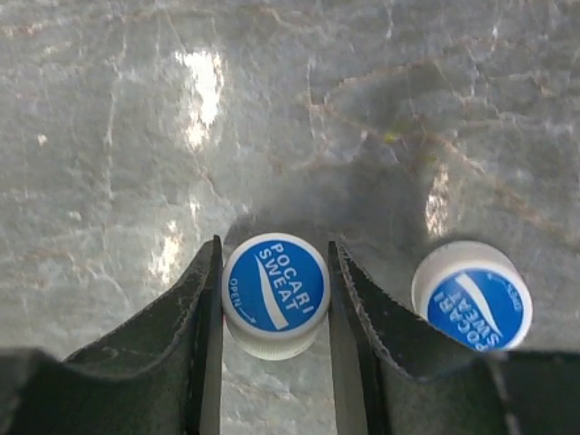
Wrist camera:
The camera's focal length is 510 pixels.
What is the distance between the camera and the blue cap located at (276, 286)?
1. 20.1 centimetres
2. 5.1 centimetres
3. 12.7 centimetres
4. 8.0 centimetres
3.
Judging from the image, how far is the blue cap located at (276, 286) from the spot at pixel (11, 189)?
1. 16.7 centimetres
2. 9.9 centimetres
2.
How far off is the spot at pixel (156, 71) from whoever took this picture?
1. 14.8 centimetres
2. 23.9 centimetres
1.
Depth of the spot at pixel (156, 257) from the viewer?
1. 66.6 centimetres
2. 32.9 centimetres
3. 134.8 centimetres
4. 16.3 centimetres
4.
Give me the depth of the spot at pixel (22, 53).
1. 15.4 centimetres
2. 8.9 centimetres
1.
